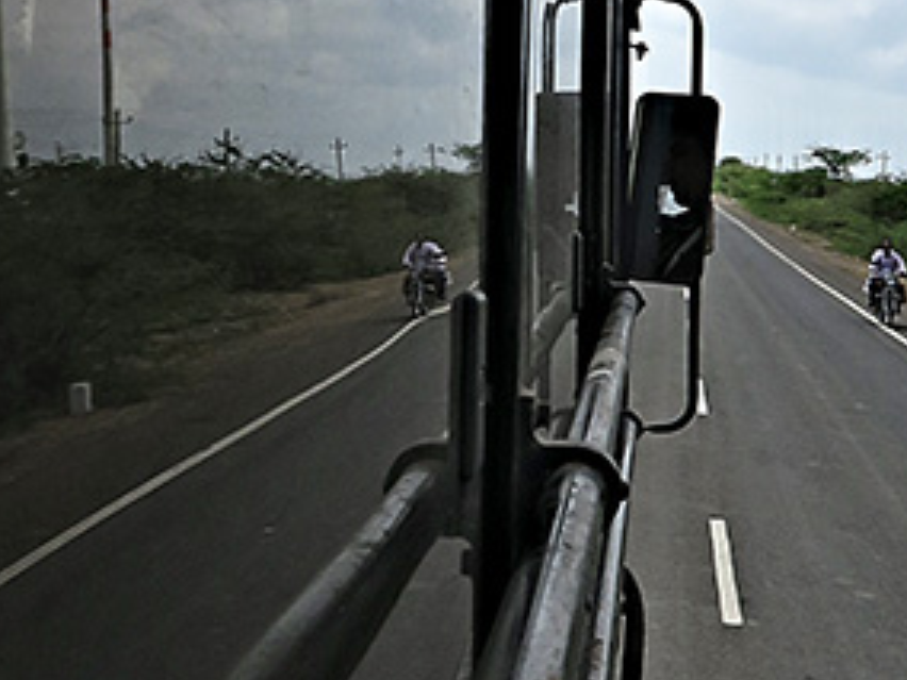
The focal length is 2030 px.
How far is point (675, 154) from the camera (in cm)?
373.6
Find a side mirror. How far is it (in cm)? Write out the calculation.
Location: (672, 186)
Edges: (665, 285), (678, 90)
Size in the image = sqrt((678 - 665)**2 + (285 - 90)**2) = 195 px
Real size ~ 36.3 cm
Distance = focal length * real size / size in the image = 2030 * 36.3 / 195 = 377.9 cm
